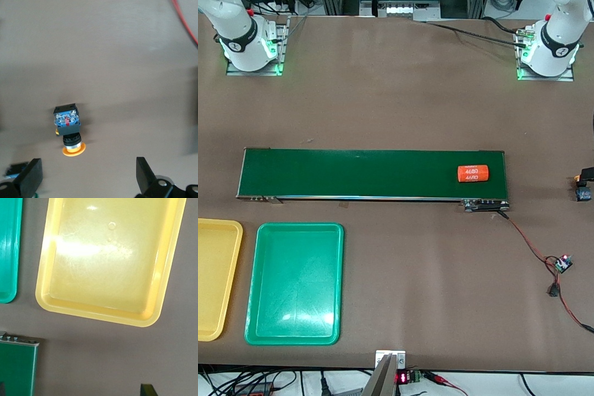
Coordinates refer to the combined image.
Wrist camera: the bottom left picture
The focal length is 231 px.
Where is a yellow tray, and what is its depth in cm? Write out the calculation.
Position in the image: (112, 239)
Edges: (45, 227), (174, 246)
Apparent size = √((174 - 45)² + (246 - 227)²) = 130 px
Real size ≈ 26.2 cm
Distance from the camera = focal length · real size / apparent size = 231 · 26.2 / 130 = 46.6 cm
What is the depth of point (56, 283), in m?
0.496
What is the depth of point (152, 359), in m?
0.529
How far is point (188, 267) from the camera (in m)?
0.497
